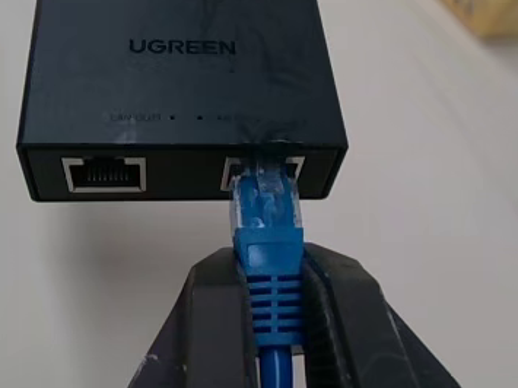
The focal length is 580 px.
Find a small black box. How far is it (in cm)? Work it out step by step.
Position in the image: (169, 75)
Opposite edges: (26, 84), (334, 84)
Apparent size = 334 - 26 = 308 px
Real size ≈ 5.6 cm
Distance = focal length * real size / apparent size = 580 * 5.6 / 308 = 10.5 cm
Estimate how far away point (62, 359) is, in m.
0.130
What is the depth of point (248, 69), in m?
0.106
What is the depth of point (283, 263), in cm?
9.4
